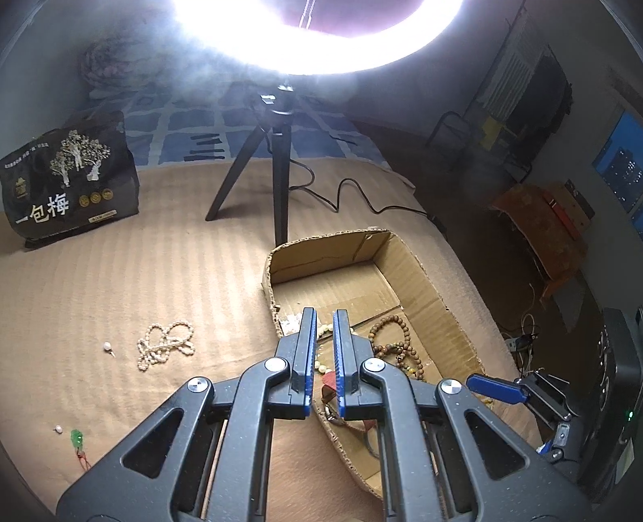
depth reading for the spot at 451,142 (millimetres):
1539
depth offset the spot at 406,131 relative to the spot at 293,425 (millimetres):
1485
range to the spot at 124,254 (millimetres):
244
depth reading for the spot at 373,418 (millimetres):
68
depth reading for the spot at 288,72 (millimetres):
178
camera depth of the spot at 374,448 (millimetres):
194
direct distance the spot at 293,425–the spot at 374,448 (millimetres):
86
